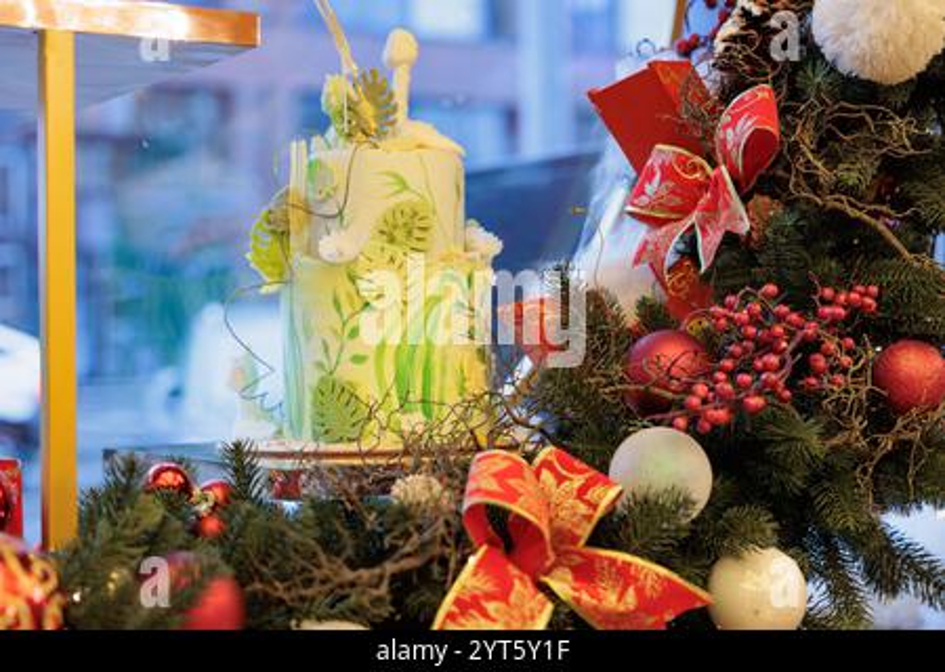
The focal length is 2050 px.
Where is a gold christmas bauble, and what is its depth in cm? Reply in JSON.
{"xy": [757, 591], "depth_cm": 159.1}
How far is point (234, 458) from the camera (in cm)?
175.2
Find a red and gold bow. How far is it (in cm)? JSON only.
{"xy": [553, 553], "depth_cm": 154.8}
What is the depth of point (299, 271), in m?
1.978
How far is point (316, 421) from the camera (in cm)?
194.2
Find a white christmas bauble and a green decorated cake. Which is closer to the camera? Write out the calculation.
White christmas bauble: at (664, 465), depth ~ 159.3 cm
Green decorated cake: at (376, 269), depth ~ 193.1 cm
Comparison: 159.3 < 193.1
Answer: white christmas bauble
